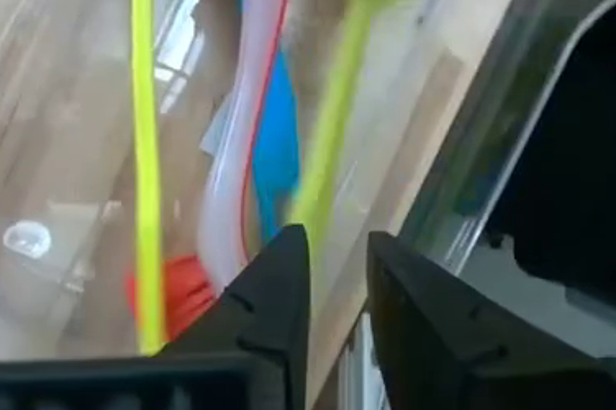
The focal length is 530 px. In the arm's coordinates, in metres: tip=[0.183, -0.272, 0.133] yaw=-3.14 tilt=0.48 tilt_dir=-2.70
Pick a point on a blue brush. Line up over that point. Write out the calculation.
Blue brush: at (276, 151)
Where the gripper would land: (218, 178)
Gap right in the image ≈ 0.026 m
Gap up in the image ≈ 0.006 m
Image right, in the arm's axes = (cos(yaw), sin(yaw)) = (cos(-3.14), sin(-3.14)) = (-1.000, -0.002)
Image up, in the arm's axes = (-sin(yaw), cos(yaw)) = (0.002, -1.000)
Move = gap right × image right + gap up × image up = 0.026 × (-1.000, -0.002) + 0.006 × (0.002, -1.000) = (-0.026, -0.006) m
New position = tip + move = (0.183, -0.272) + (-0.026, -0.006) = (0.157, -0.278) m
Length of the move = √((-0.026)² + (-0.006)²) = 0.027 m
Lined up before moving (within 0.02 m)? 0.027 ≥ 0.02, so no
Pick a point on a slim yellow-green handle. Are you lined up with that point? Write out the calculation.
Slim yellow-green handle: at (315, 197)
Where the gripper would land: (218, 178)
Gap right in the image ≈ 0.045 m
Gap up in the image ≈ -0.015 m
Image right, in the arm's axes = (cos(yaw), sin(yaw)) = (cos(-3.14), sin(-3.14)) = (-1.000, -0.002)
Image up, in the arm's axes = (-sin(yaw), cos(yaw)) = (0.002, -1.000)
Move = gap right × image right + gap up × image up = 0.045 × (-1.000, -0.002) + (-0.015) × (0.002, -1.000) = (-0.045, 0.015) m
New position = tip + move = (0.183, -0.272) + (-0.045, 0.015) = (0.138, -0.257) m
Length of the move = √((-0.045)² + 0.015²) = 0.047 m
Lined up (within 0.02 m)? 0.047 ≥ 0.02, so no
